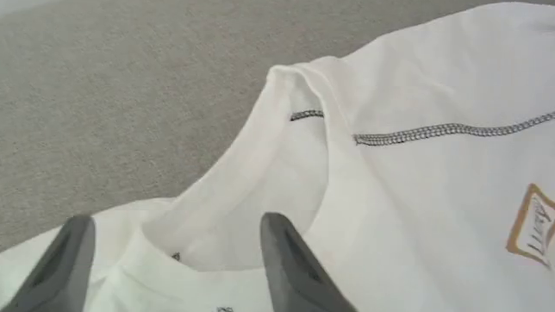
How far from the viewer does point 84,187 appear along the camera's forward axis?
206 millimetres

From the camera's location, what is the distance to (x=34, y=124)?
0.748ft

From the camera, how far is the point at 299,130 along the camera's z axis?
0.812ft

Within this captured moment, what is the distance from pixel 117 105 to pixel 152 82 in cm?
2.9

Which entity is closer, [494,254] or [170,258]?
[170,258]

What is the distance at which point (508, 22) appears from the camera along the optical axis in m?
0.338

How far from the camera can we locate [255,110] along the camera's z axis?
9.86 inches

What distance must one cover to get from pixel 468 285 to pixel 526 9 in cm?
23.7

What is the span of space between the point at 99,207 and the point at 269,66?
14.5cm

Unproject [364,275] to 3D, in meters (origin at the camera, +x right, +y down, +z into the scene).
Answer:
(0.038, 0.054, 0.200)

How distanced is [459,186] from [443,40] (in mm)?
121

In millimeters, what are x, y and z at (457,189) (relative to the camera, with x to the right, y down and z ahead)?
(92, 18, 242)

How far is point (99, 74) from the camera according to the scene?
0.864 ft

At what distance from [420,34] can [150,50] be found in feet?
0.611

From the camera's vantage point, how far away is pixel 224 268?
0.190m

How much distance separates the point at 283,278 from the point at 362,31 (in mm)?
271

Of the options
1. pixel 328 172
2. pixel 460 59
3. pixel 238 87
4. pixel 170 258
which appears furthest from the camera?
pixel 460 59

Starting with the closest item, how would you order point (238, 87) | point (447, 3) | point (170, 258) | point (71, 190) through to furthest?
point (170, 258) < point (71, 190) < point (238, 87) < point (447, 3)

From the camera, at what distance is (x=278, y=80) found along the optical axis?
0.267 meters

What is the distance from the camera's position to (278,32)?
1.029 ft

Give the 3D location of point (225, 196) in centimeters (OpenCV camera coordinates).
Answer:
(-2.6, 2.0, 21.3)

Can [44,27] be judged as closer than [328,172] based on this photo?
No
